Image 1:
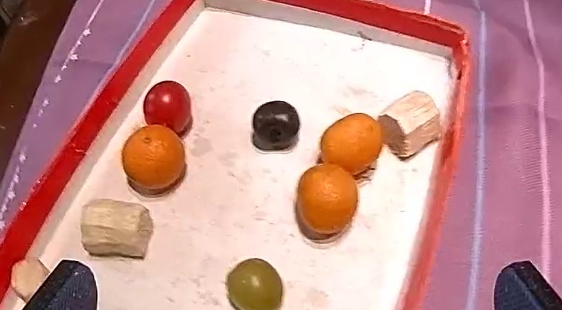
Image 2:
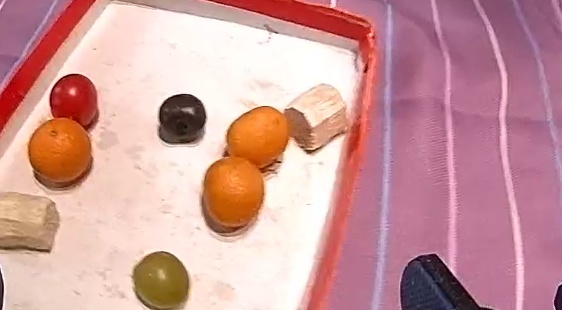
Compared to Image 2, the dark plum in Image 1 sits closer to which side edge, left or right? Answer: right
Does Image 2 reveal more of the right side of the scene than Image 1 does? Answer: yes
